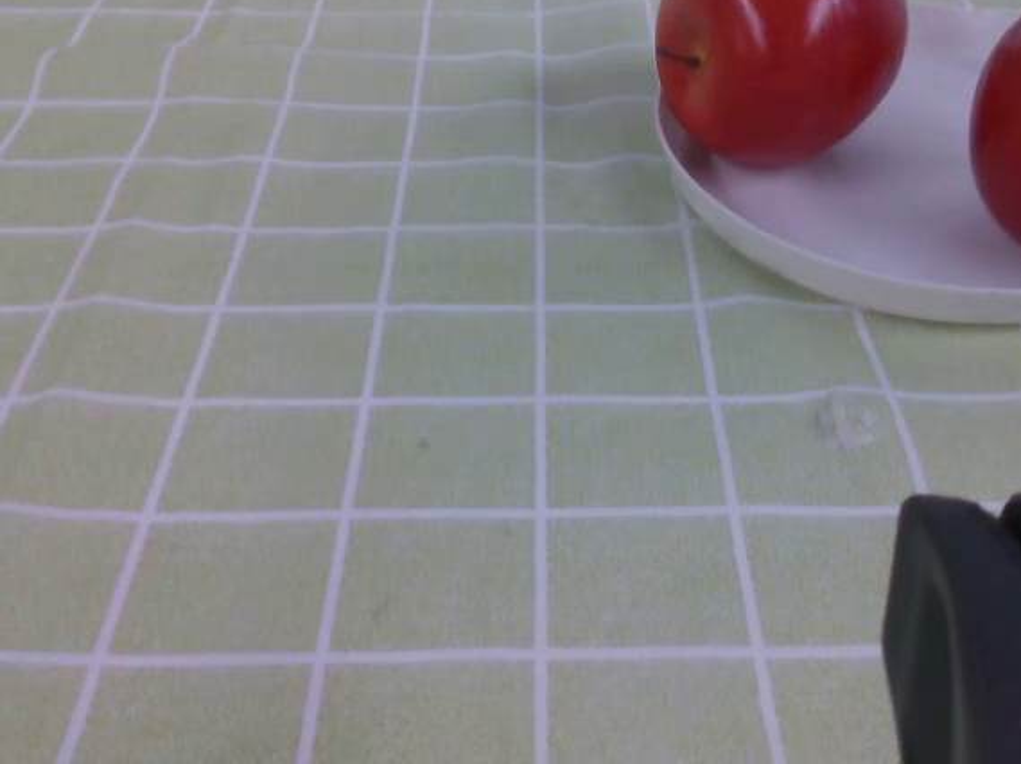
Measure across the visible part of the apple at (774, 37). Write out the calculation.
Real size ≈ 7.9 cm
Edge pixels: (655, 37), (907, 37)
Size in pixels = 907 - 655 = 252 px
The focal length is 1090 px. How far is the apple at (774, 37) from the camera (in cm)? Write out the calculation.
Depth = focal length · real size / size in pixels = 1090 · 7.9 / 252 = 34.2 cm
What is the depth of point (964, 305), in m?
0.305
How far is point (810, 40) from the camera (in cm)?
32.7
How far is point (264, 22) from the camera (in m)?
0.458
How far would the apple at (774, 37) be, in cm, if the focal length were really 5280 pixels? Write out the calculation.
Depth = focal length · real size / size in pixels = 5280 · 7.9 / 252 = 165.5 cm
